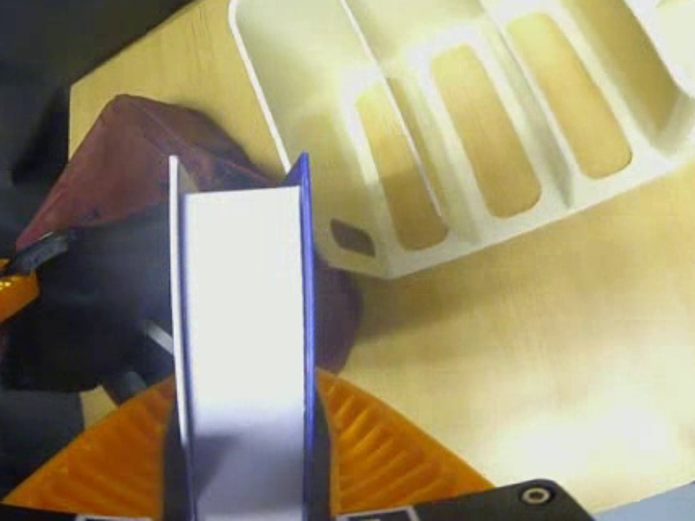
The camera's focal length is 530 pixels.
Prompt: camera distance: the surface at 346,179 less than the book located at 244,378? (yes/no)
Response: No.

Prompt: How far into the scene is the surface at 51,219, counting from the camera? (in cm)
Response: 51 cm.

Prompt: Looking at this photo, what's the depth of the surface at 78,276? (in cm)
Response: 31 cm.

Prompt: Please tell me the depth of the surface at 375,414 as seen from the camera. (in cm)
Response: 13 cm.

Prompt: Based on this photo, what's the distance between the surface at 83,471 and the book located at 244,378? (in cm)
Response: 4 cm.

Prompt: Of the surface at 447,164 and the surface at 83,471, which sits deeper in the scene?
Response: The surface at 447,164.

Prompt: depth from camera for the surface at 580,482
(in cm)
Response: 39 cm.

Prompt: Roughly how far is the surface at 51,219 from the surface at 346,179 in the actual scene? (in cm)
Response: 33 cm.

